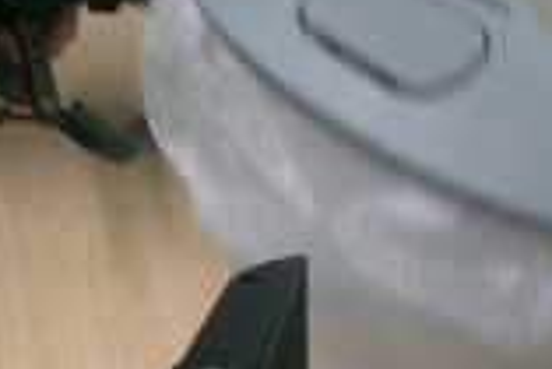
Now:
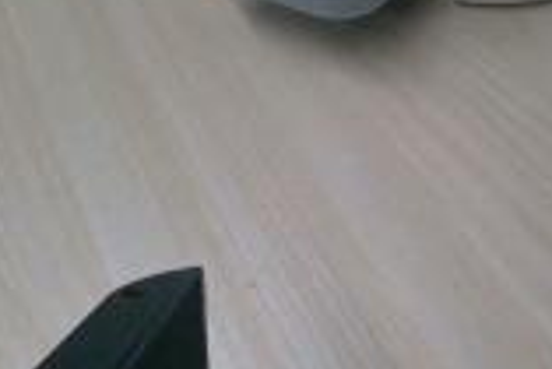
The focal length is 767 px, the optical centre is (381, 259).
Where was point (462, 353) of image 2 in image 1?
out of view
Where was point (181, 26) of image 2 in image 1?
out of view
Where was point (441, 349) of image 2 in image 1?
out of view
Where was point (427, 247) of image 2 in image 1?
out of view
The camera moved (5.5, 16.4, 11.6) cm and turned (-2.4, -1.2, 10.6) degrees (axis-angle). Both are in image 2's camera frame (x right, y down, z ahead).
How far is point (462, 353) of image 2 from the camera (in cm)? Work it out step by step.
In image 1: out of view, so can't triangulate
Estimated depth ≈ 16.5 cm
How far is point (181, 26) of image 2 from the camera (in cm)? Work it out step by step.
In image 1: out of view, so can't triangulate
Estimated depth ≈ 23.9 cm
